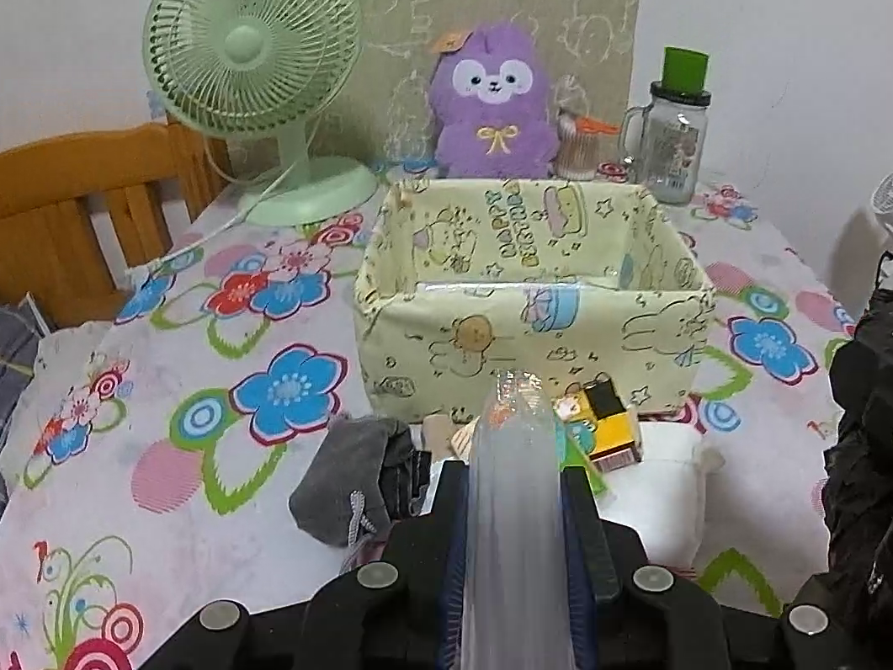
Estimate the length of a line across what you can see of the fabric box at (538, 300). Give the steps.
True size ≈ 18.9 cm
Opposite edges: (354, 300), (713, 300)
Size in the image = 713 - 354 = 359 px
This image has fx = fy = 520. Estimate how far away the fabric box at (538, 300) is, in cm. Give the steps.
Depth = focal length × true size / size in the image = 520 × 18.9 / 359 = 27.4 cm
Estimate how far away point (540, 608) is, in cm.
8.9
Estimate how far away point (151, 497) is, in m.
0.26
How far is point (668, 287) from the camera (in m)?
0.32
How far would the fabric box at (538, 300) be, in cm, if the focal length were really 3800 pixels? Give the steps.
Depth = focal length × true size / size in the image = 3800 × 18.9 / 359 = 200.1 cm
